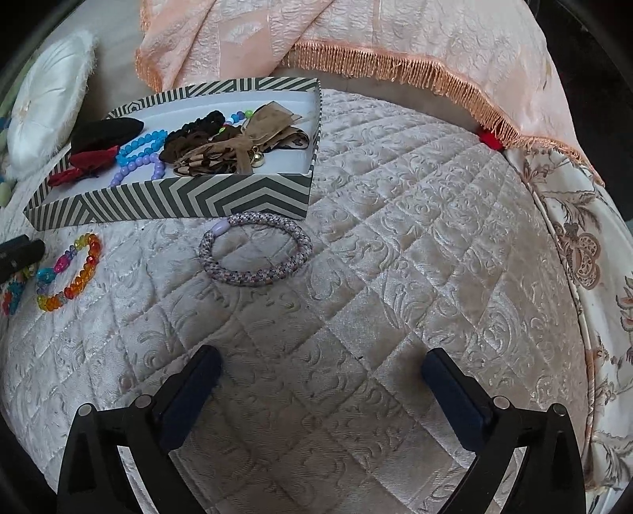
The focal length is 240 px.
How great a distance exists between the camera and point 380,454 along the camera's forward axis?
0.078 m

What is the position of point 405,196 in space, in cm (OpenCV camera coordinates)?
(6.1, -5.8, 15.7)

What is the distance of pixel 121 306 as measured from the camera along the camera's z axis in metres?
0.098

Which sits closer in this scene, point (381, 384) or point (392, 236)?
point (381, 384)

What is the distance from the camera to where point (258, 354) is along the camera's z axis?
9.7 centimetres

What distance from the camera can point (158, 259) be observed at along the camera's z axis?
0.115 m

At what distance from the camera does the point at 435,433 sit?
8.2cm

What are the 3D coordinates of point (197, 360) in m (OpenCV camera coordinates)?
(-0.046, 0.031, 0.082)

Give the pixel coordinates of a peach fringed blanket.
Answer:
[395,51]

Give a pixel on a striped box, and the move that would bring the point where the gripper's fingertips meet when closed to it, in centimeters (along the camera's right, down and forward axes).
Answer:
(166,197), offset (-8.7, -8.3, -1.6)

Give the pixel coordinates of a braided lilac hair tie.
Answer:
(257, 246)

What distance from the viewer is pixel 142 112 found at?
0.672 feet

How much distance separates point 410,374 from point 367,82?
0.362 m

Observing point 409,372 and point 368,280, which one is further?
point 368,280

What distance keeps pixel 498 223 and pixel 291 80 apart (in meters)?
0.257

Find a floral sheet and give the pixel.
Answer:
(585, 245)

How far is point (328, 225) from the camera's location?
0.137m

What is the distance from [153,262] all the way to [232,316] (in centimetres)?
6.0

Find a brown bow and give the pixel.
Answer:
(253, 134)

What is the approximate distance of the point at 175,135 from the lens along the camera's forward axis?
16.1cm

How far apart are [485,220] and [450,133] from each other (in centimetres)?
17.5

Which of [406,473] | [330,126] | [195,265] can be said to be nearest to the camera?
[406,473]

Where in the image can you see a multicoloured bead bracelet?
(71, 272)
